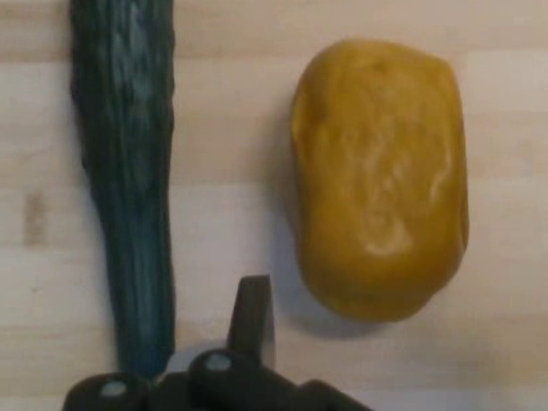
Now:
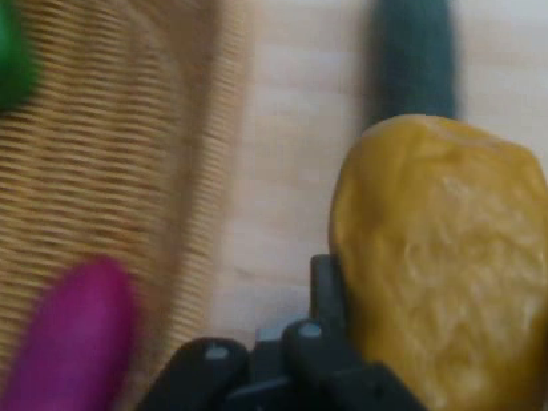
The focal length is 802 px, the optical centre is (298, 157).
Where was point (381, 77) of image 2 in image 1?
out of view
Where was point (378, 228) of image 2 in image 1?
moved
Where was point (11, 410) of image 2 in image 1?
out of view
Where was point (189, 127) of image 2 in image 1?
out of view
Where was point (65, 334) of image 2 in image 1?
out of view
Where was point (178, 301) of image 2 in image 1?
out of view
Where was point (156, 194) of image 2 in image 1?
out of view
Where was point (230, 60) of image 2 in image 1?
out of view
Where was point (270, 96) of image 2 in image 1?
out of view
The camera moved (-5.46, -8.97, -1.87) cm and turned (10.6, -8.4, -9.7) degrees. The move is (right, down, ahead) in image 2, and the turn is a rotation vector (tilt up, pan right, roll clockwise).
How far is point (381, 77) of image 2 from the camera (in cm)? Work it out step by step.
Match in image 1: out of view, so can't triangulate
Estimated depth ≈ 38.2 cm
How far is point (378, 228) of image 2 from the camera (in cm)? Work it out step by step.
Match in image 1: it moved, so can't triangulate
Estimated depth ≈ 16.9 cm
